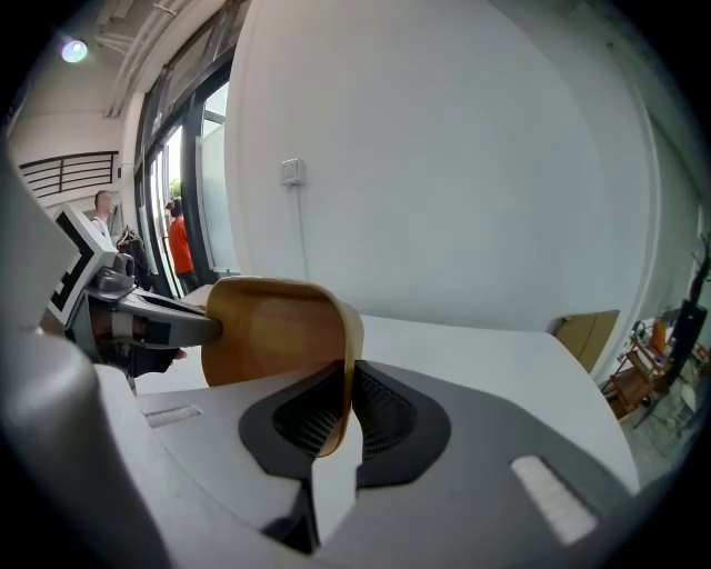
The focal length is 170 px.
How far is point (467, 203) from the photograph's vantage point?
416 millimetres

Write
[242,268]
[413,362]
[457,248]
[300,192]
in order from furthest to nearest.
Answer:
[242,268] > [300,192] > [457,248] > [413,362]

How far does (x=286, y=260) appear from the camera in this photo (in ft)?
2.109

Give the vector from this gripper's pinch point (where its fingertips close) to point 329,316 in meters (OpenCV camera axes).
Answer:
(-0.014, -0.025, 0.028)

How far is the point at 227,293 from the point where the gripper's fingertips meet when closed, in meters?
0.140

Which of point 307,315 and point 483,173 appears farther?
point 483,173

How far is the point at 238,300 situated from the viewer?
0.157 m

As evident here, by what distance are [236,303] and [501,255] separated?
661 millimetres

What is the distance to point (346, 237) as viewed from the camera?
1.806 feet

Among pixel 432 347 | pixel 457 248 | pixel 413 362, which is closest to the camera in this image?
pixel 413 362

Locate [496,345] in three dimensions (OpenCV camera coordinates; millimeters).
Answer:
(364, 164, 343)

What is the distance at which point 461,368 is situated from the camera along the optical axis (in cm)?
30.6

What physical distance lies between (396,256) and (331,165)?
36.4cm

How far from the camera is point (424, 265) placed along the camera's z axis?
0.510m

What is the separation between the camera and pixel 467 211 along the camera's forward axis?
0.423 m

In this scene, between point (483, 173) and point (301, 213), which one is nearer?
point (483, 173)

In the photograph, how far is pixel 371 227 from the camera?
1.696 feet

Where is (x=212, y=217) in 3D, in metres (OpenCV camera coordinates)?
(-1.189, -0.537, 1.110)

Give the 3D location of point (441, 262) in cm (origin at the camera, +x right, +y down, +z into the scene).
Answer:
(27.3, -5.9, 49.3)

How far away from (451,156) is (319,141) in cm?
41.7

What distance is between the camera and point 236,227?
63.8cm

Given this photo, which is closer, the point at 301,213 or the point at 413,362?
the point at 413,362

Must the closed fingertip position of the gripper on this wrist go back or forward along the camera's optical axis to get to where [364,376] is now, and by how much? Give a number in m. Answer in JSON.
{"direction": "back", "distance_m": 0.020}

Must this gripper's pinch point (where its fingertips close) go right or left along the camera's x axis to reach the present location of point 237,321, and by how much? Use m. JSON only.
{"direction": "left", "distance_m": 0.120}

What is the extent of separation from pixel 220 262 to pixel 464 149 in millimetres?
1758

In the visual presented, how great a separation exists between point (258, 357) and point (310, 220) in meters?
0.509

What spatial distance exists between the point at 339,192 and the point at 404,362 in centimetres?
52.2
